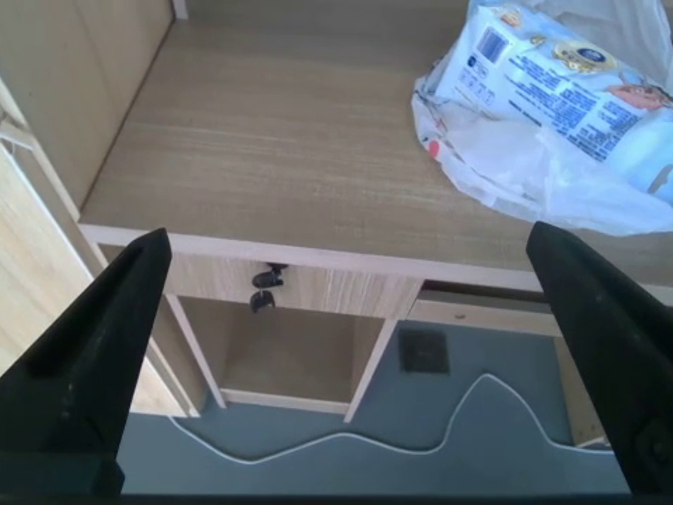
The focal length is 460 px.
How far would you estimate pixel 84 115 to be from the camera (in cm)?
38.6

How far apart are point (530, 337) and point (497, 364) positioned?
0.124m

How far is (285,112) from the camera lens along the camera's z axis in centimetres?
48.5

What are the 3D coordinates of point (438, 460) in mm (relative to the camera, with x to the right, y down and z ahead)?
(215, 439, 965)

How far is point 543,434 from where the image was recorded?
3.349 ft

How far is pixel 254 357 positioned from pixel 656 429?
87.6cm

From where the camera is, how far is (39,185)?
0.344m

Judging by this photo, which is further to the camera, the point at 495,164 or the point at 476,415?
the point at 476,415

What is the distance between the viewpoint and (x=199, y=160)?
1.430 ft

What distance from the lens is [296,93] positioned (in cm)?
50.4

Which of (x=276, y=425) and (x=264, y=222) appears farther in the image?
(x=276, y=425)

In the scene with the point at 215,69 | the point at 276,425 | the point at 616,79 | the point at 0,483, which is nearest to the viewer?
the point at 0,483

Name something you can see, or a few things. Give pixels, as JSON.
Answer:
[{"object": "bag", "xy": [571, 140]}]

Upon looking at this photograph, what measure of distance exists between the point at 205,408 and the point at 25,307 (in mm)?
541

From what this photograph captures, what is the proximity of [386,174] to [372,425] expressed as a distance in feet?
2.314

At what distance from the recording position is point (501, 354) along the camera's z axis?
111.8 cm

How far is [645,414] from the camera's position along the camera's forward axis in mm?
87

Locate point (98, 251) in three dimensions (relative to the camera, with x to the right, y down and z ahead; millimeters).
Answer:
(-226, 0, 424)
